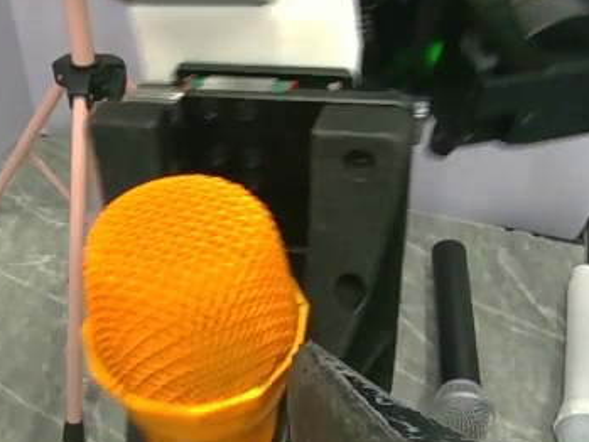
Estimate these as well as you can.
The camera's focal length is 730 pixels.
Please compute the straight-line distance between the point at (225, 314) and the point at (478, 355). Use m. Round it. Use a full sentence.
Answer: A string stretched from the point at (225, 314) to the point at (478, 355) would measure 0.62 metres.
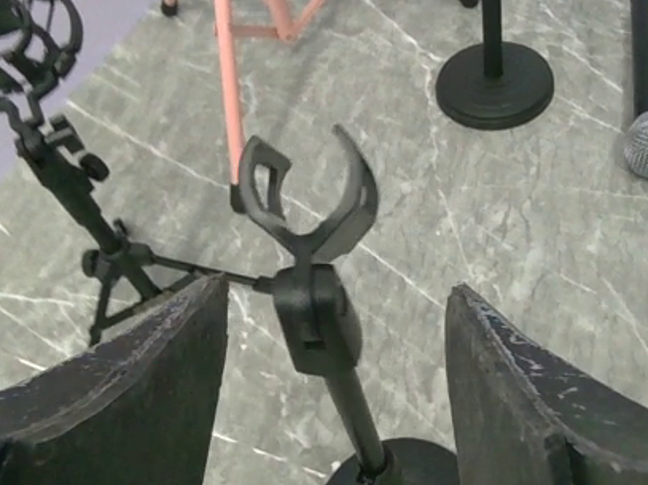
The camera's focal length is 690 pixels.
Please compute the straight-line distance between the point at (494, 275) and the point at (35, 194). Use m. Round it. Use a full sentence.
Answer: A string stretched from the point at (494, 275) to the point at (35, 194) would measure 0.45 metres.
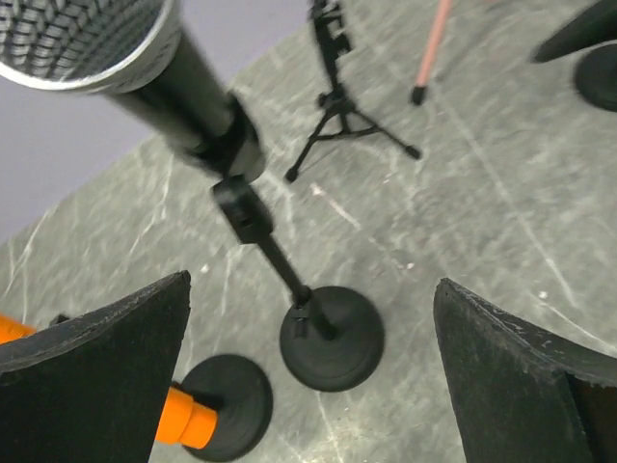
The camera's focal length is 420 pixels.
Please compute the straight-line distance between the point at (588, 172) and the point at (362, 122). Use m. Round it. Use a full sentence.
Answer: A string stretched from the point at (588, 172) to the point at (362, 122) would measure 0.29 metres.
